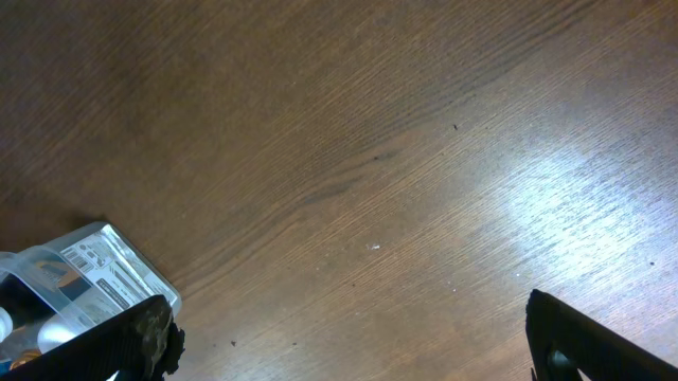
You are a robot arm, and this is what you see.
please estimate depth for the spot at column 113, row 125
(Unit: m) Roughly 0.288 metres.
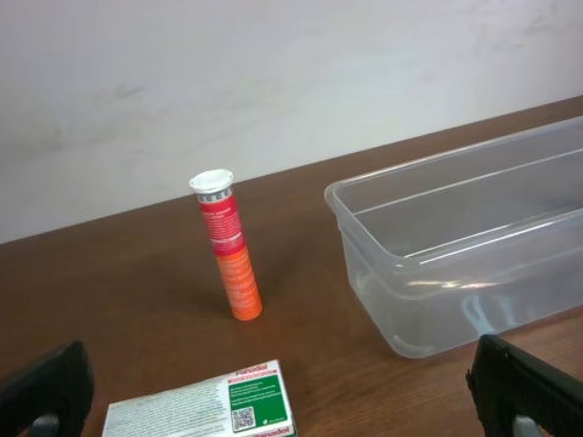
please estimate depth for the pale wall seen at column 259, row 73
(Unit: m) Roughly 0.580 metres.
